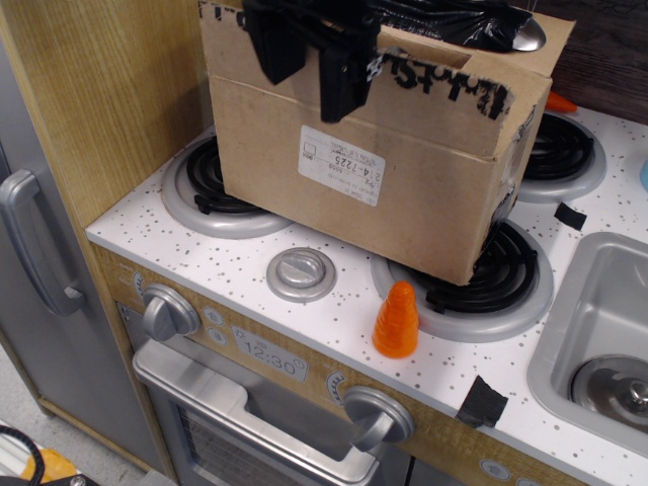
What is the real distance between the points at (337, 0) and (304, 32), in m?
0.030
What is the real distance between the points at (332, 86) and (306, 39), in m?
0.033
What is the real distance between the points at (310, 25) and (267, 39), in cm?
3.7
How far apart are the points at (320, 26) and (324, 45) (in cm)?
1.2
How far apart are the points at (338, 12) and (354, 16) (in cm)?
0.9
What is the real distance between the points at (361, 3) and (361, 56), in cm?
2.5
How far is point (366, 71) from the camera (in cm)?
30.1
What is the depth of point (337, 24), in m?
0.291
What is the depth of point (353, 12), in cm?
29.3
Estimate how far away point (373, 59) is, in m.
0.300
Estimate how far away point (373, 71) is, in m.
0.304
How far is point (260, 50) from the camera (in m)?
0.352
